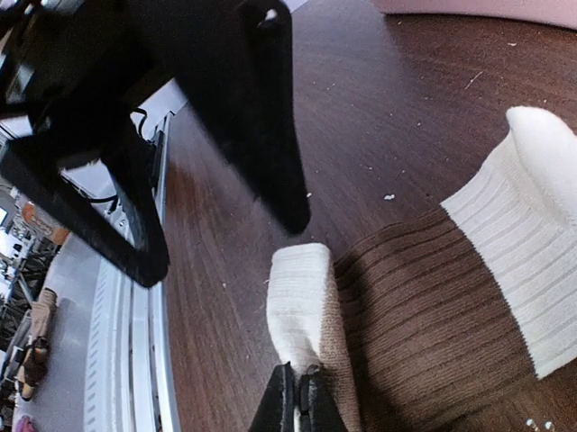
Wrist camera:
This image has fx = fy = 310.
d_depth(pixel (174, 276), pixel (453, 220)) = 101 millimeters
farther target (pixel (471, 314), pixel (147, 192)) = Pixel (147, 192)
camera depth of pixel (265, 42) = 89 millimeters
pixel (480, 242) observed depth = 96 millimeters
camera-to-pixel (89, 123) distance = 103 millimeters
